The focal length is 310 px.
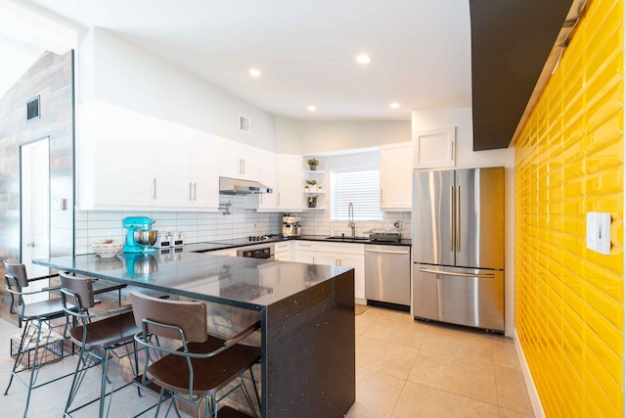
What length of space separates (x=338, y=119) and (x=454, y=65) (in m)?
2.24

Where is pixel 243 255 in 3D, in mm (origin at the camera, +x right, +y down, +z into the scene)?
(-851, 560, 3787)

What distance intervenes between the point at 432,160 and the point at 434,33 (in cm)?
164

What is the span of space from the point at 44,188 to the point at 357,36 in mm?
3513

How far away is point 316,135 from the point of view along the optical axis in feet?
16.3

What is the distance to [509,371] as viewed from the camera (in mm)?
2572

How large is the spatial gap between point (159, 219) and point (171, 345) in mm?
1779

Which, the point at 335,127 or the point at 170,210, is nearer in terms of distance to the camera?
the point at 170,210

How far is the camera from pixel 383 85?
3172 mm

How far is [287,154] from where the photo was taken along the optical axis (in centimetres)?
490

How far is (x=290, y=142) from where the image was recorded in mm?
4945

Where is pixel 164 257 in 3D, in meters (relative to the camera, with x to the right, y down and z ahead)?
(-1.27, 0.42, 2.68)

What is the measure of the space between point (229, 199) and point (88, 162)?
1.89m

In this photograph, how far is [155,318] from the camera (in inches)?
50.3

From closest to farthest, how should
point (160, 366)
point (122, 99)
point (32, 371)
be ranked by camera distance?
point (160, 366) → point (32, 371) → point (122, 99)

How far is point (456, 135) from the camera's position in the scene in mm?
3521

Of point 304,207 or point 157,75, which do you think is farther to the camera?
point 304,207

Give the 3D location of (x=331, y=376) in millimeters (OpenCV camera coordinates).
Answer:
(105, 971, 1807)

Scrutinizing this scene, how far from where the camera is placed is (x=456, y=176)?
3406 millimetres

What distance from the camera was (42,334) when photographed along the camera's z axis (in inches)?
119

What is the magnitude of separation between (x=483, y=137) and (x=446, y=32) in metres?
1.09

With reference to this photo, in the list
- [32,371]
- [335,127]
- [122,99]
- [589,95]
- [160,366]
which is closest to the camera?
[589,95]

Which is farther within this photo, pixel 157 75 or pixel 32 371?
pixel 157 75
